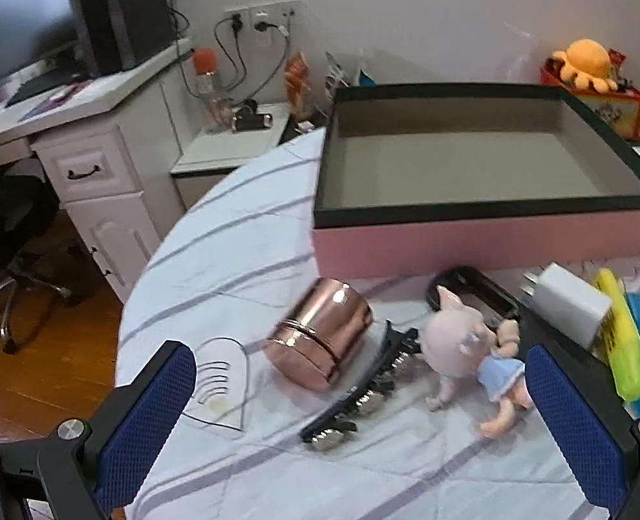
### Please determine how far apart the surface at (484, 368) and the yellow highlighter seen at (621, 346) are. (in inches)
3.4 inches

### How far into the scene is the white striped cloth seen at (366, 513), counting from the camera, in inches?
6.5 inches

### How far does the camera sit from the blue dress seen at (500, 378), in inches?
7.1 inches

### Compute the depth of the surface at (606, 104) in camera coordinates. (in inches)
34.6 inches

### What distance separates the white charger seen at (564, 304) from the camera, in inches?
8.0 inches

